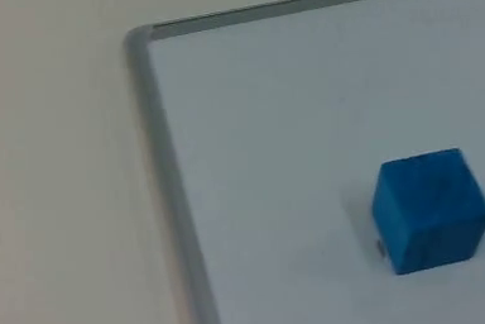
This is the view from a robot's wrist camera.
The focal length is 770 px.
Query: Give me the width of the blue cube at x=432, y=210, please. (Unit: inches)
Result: 2.6
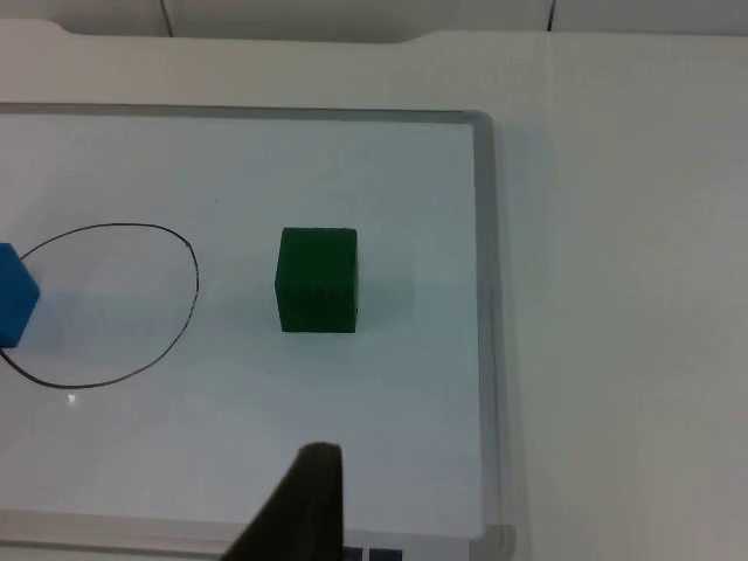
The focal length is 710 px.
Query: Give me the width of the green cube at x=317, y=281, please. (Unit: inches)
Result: 2.0
